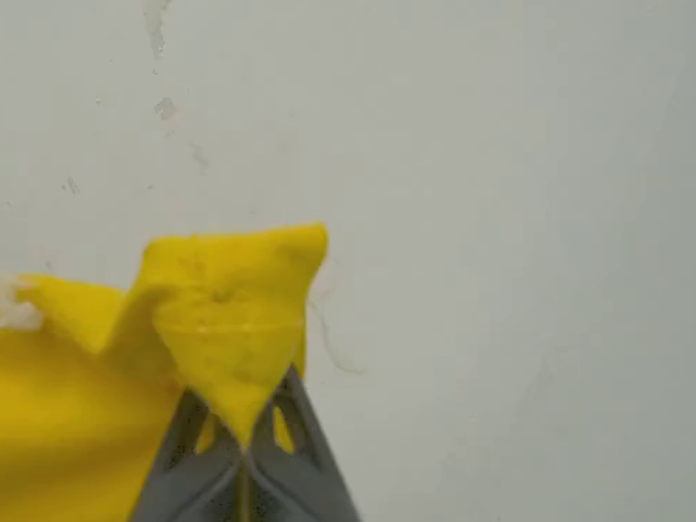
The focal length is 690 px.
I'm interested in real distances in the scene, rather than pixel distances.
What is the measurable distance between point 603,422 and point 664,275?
0.102m

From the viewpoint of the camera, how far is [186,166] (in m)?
0.529

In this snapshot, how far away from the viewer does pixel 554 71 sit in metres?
0.476

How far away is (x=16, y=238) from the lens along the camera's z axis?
548mm

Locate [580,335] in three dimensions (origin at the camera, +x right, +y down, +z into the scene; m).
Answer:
(0.151, 0.050, 0.476)

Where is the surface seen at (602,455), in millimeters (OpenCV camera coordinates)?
(167, 128, 471)

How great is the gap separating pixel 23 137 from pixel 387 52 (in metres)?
0.297

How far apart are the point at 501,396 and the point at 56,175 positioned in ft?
1.261

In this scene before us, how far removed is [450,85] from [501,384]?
205 millimetres

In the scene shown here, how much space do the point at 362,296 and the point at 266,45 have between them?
193 millimetres

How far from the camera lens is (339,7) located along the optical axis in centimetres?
50.3

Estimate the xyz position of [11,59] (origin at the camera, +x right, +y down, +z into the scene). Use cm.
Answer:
(-27.5, -16.7, 55.5)

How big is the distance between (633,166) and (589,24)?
0.305 feet

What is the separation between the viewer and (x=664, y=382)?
1.526 ft

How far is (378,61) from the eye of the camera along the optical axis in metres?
0.499

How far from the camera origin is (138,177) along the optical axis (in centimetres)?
53.8

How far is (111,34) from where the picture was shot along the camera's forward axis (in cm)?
53.7

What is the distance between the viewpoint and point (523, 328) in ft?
1.583
